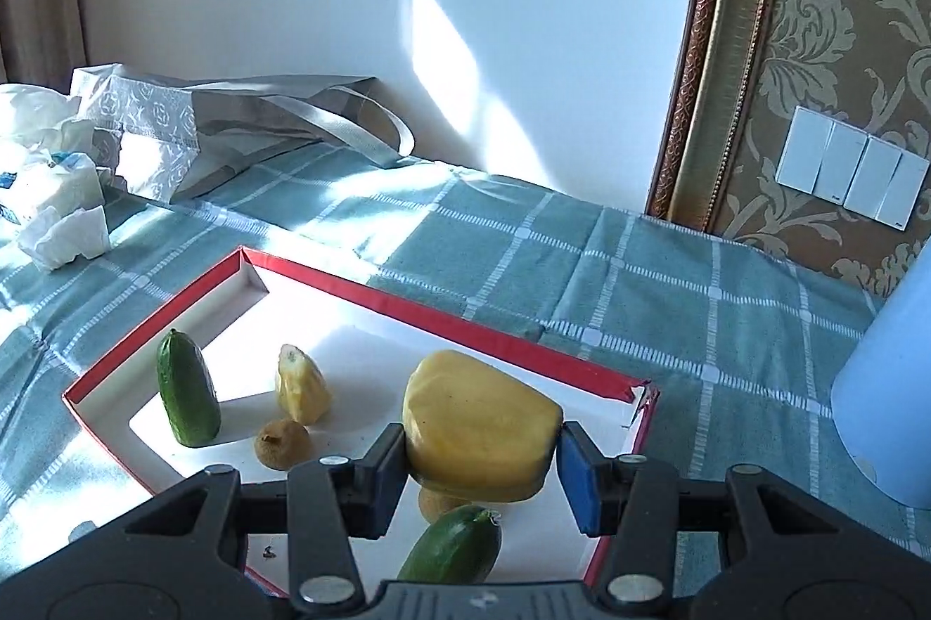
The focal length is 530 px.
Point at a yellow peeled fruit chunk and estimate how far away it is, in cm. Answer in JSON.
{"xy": [481, 432], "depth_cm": 12.9}
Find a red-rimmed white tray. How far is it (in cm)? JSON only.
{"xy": [259, 302], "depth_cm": 37.6}
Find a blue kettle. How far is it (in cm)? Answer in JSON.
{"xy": [910, 398], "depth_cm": 25.1}
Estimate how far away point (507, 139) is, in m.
0.693
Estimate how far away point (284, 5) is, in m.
0.680
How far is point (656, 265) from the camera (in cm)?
45.0
